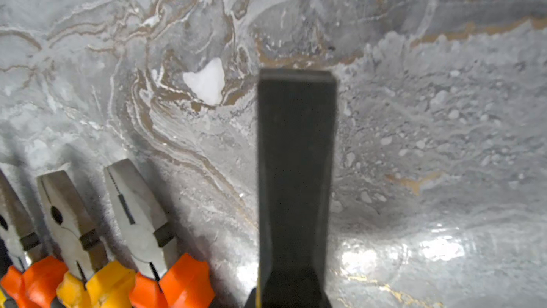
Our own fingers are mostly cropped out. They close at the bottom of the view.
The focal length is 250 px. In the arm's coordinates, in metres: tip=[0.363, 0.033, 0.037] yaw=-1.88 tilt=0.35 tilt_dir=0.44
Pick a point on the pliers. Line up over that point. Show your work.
Pliers: at (173, 294)
Going straight down, the gripper lands at: (306, 258)
Error right in the picture ≈ -0.063 m
Error up in the picture ≈ -0.019 m
Picture right, in the arm's axes = (cos(yaw), sin(yaw)) = (cos(-1.88), sin(-1.88)) = (-0.304, -0.953)
Picture up, in the arm's axes = (-sin(yaw), cos(yaw)) = (0.953, -0.304)
Move = error right * picture right + error up * picture up = -0.063 * (-0.304, -0.953) + (-0.019) * (0.953, -0.304) = (0.001, 0.066) m
Target = tip + move = (0.363, 0.033) + (0.001, 0.066) = (0.364, 0.099) m
Length of the move = sqrt(0.001^2 + 0.066^2) = 0.066 m
Lined up before the move (within 0.02 m)? 0.066 >= 0.02, so no
